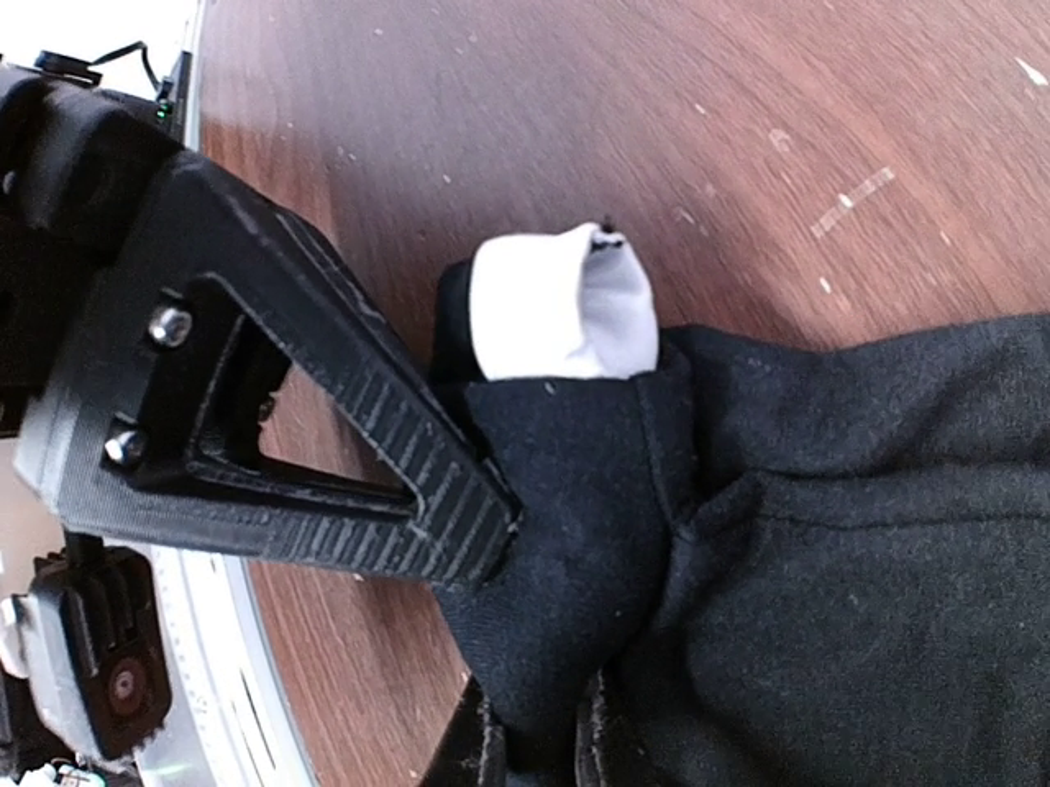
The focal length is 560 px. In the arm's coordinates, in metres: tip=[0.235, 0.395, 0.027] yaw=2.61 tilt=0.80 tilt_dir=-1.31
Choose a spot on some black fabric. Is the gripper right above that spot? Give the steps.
Black fabric: at (793, 541)
Spot straight below the gripper: (590, 659)
Offset right in the image ≈ 0.043 m
Offset up in the image ≈ 0.029 m
Image right, in the arm's axes = (cos(yaw), sin(yaw)) = (cos(2.61), sin(2.61)) = (-0.862, 0.507)
Image up, in the arm's axes = (-sin(yaw), cos(yaw)) = (-0.507, -0.862)
Move = offset right · image right + offset up · image up = 0.043 · (-0.862, 0.507) + 0.029 · (-0.507, -0.862) = (-0.052, -0.003) m
New position = tip + move = (0.235, 0.395) + (-0.052, -0.003) = (0.183, 0.392) m
Length of the move = √((-0.052)² + (-0.003)²) = 0.052 m
Lined up (within 0.02 m)? 0.052 ≥ 0.02, so no
